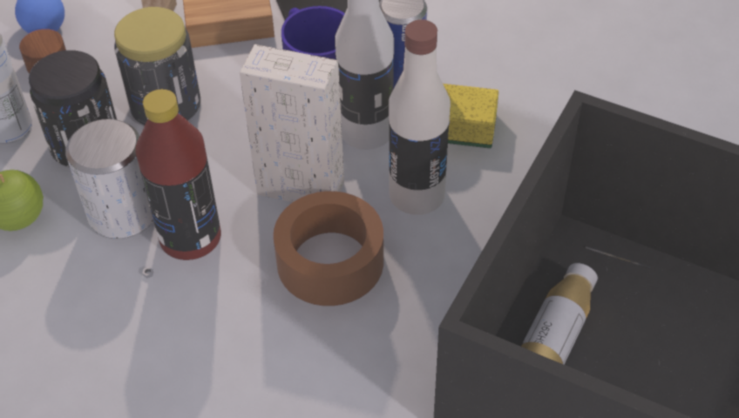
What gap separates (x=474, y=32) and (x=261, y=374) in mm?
533

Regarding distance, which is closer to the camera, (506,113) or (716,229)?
(716,229)

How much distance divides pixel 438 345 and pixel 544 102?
46.5 centimetres

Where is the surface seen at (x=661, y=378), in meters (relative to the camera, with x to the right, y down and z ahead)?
(0.274, 0.159, 1.048)

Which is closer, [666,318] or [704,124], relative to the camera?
[666,318]

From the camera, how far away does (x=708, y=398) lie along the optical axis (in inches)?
40.68

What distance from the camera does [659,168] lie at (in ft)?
3.477

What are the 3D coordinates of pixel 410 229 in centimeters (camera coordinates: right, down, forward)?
(4.3, 2.1, 117.0)

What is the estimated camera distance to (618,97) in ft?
4.225

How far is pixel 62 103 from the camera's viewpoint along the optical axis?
115.1cm

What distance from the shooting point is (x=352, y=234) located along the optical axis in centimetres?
115.9

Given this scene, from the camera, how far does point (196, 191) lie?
1078mm

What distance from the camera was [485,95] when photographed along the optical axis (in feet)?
4.057

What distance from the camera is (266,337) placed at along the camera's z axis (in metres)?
1.087

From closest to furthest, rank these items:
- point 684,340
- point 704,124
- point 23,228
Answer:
point 684,340 < point 23,228 < point 704,124

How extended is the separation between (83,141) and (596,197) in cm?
51.7

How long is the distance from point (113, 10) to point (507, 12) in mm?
492
